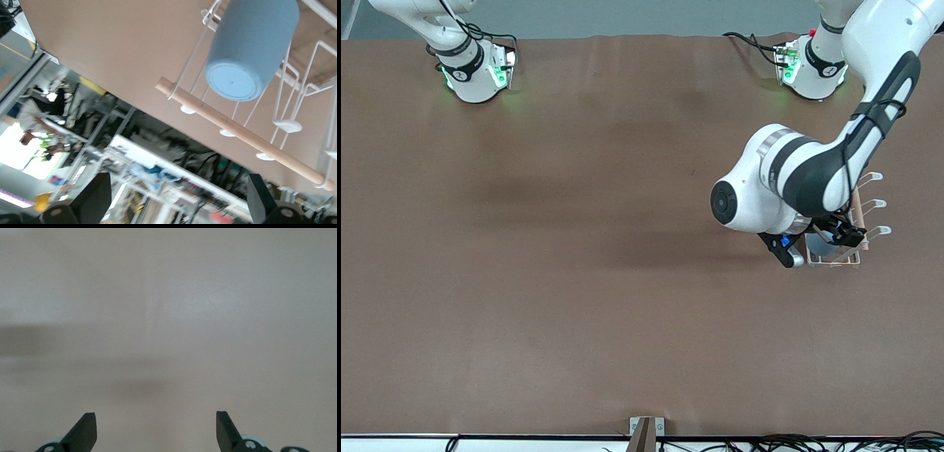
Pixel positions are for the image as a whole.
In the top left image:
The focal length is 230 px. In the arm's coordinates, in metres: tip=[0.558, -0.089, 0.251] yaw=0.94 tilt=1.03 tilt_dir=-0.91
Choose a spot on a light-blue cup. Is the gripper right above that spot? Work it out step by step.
Light-blue cup: at (251, 44)
Going straight down, the gripper lands at: (226, 83)
Gap right in the image ≈ 0.010 m
Gap up in the image ≈ 0.029 m
Image right, in the arm's axes = (cos(yaw), sin(yaw)) = (cos(0.94), sin(0.94)) = (0.590, 0.808)
Image up, in the arm's axes = (-sin(yaw), cos(yaw)) = (-0.808, 0.590)
Move = gap right × image right + gap up × image up = 0.010 × (0.590, 0.808) + 0.029 × (-0.808, 0.590) = (-0.018, 0.025) m
Goal = tip + move = (0.558, -0.089) + (-0.018, 0.025) = (0.540, -0.064) m
Length of the move = √((-0.018)² + 0.025²) = 0.031 m
Lined up (within 0.02 m)? 0.031 ≥ 0.02, so no
